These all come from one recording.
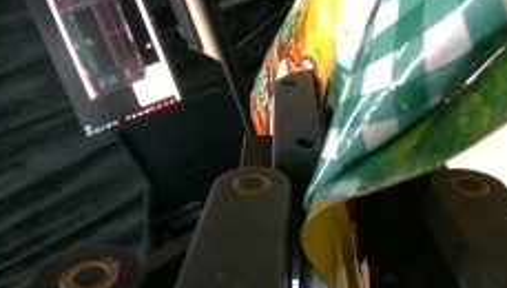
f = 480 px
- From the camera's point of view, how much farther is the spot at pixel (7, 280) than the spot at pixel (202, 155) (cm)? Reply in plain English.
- 32 cm, approximately.
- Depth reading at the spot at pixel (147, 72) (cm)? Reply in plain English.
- The spot at pixel (147, 72) sits about 166 cm away.
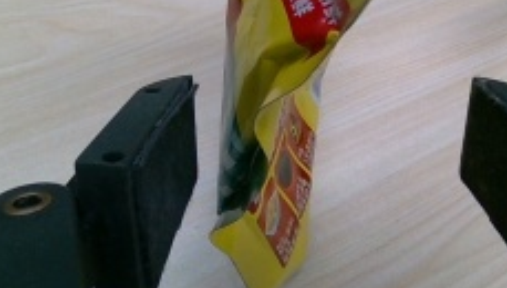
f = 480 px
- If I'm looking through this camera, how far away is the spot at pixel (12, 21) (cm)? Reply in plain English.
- Approximately 23 cm.
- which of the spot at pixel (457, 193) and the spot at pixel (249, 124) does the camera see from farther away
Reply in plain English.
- The spot at pixel (457, 193) is the more distant one.
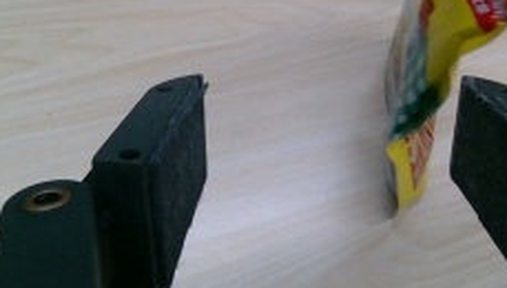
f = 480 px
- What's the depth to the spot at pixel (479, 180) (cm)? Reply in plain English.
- 10 cm or so.
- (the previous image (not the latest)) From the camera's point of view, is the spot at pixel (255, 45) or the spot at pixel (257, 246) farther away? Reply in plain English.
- My answer is the spot at pixel (257, 246).
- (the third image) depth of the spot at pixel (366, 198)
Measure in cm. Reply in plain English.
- The depth is 23 cm.
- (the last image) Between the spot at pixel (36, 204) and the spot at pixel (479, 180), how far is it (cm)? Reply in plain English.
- About 8 cm apart.
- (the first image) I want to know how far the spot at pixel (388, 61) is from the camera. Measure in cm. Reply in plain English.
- Roughly 7 cm.
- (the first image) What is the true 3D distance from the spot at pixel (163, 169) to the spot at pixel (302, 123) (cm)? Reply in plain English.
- Just about 185 cm.
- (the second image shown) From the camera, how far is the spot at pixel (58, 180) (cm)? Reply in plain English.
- 19 cm from the camera.
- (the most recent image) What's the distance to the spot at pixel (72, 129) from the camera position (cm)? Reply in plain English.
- Maybe 25 cm.
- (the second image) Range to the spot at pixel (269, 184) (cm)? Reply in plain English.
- 14 cm or so.
